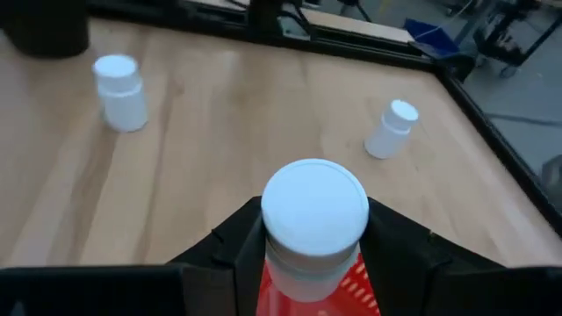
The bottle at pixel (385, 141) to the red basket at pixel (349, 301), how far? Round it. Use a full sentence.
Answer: The actual distance between the bottle at pixel (385, 141) and the red basket at pixel (349, 301) is close to 8 in.
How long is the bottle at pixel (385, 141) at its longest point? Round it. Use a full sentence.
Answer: Judging from the image, the bottle at pixel (385, 141) is about 3 in long.
